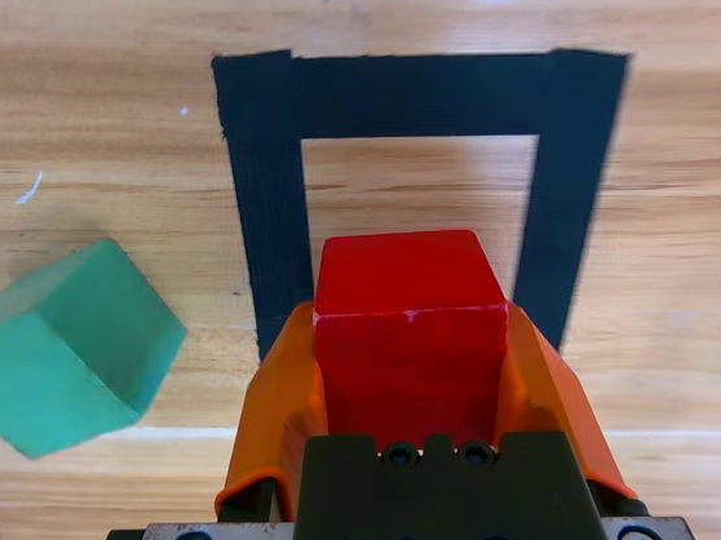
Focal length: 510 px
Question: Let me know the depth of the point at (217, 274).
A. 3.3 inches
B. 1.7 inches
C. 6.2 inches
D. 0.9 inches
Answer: C

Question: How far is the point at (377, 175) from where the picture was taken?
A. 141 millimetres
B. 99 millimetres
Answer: A

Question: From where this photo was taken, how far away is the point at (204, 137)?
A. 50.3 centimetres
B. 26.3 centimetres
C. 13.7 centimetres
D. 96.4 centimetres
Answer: C

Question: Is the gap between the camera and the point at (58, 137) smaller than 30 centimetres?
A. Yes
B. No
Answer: A

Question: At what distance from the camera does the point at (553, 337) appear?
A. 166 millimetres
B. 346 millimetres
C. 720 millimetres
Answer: A

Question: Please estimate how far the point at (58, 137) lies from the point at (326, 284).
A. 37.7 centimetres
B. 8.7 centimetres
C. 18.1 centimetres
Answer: B

